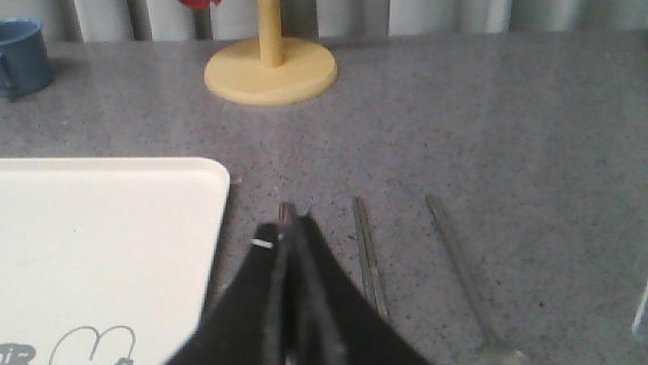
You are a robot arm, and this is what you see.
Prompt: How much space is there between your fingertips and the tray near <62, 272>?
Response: I'd put it at 0.322 m.

